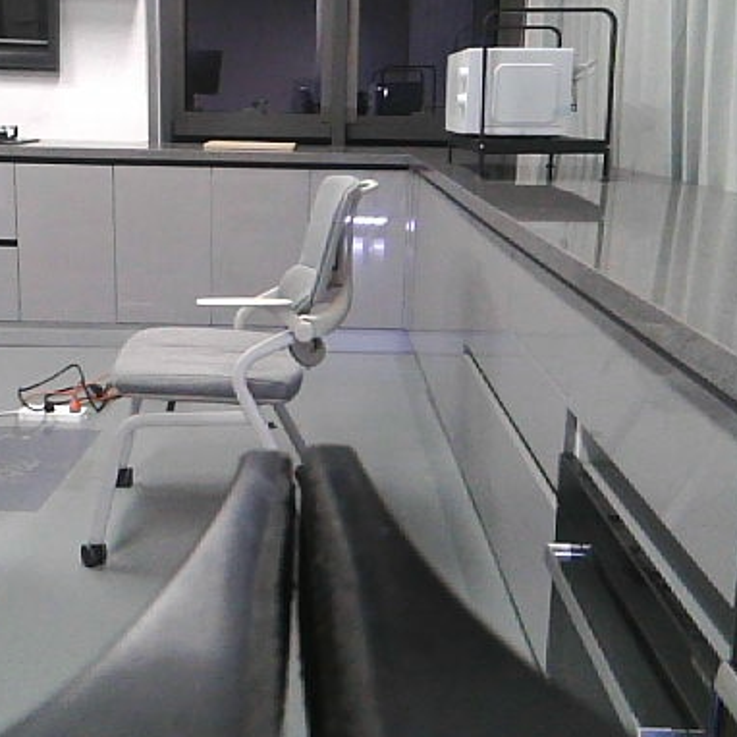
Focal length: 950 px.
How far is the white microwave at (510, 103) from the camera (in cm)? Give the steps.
Real size ≈ 23.5 cm
Edge pixels: (510, 49), (510, 134)
Size in the image = 134 − 49 = 85 px
Depth = focal length × real size / size in the image = 950 × 23.5 / 85 = 262.6 cm
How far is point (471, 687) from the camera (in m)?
0.069
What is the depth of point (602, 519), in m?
1.235
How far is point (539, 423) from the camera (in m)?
1.600
